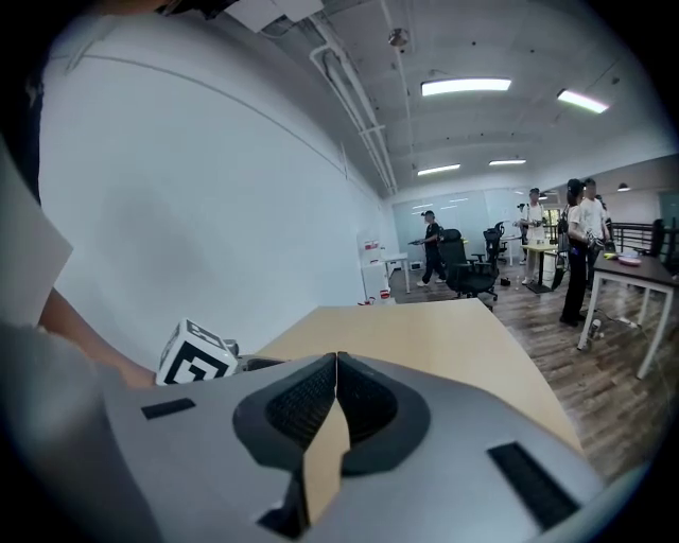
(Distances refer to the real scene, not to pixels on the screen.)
The distance from pixel (365, 179) to pixel (400, 282) is 2.5 m.
Of the pair pixel (365, 179) and pixel (400, 282), the one farther out is pixel (400, 282).
Pixel (321, 229) has a depth from the camera of 1.3 m.
The front-to-back separation from pixel (229, 197) back to pixel (477, 196) is 3.1 m.
For pixel (336, 284) versus pixel (418, 292), closer to the camera is pixel (336, 284).
The distance of pixel (477, 196) from pixel (229, 197) is about 5.9 m.
